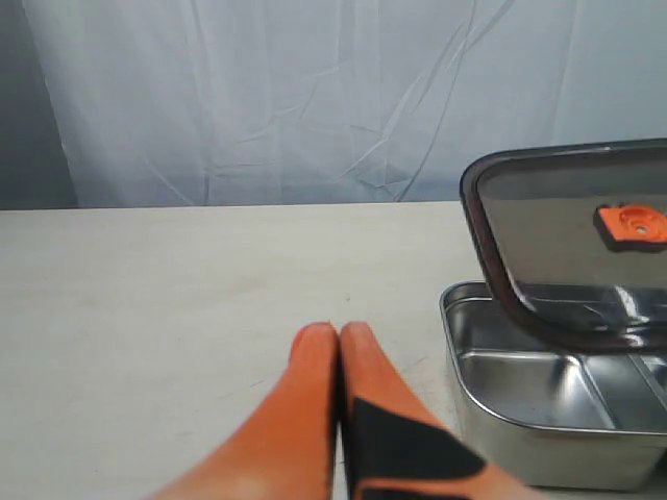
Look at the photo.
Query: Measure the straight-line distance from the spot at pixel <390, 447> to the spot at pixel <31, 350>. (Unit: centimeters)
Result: 45.1 centimeters.
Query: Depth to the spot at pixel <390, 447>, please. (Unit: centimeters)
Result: 7.0 centimeters.
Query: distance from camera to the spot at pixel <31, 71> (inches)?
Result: 26.3 inches.
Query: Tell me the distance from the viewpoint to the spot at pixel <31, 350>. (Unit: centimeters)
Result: 43.2 centimeters.
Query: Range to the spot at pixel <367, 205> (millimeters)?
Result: 717 millimeters.
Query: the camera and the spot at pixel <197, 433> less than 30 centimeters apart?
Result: No.
